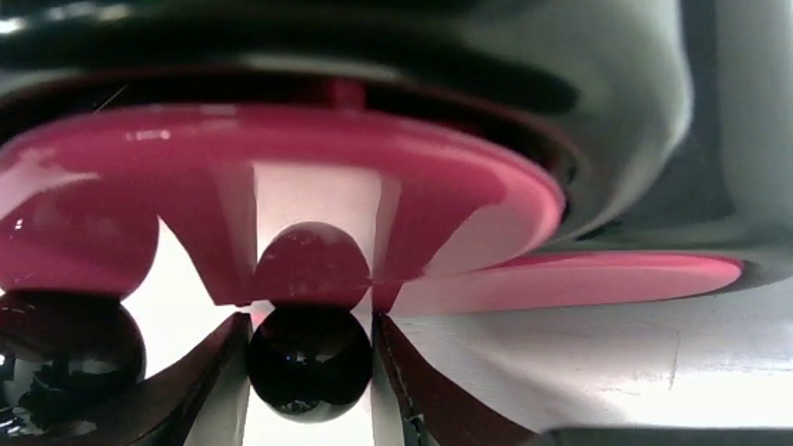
Input: Where along the depth axis is the round black knob at (310, 362), counting from the camera?
Output: Approximately 12.5 centimetres.
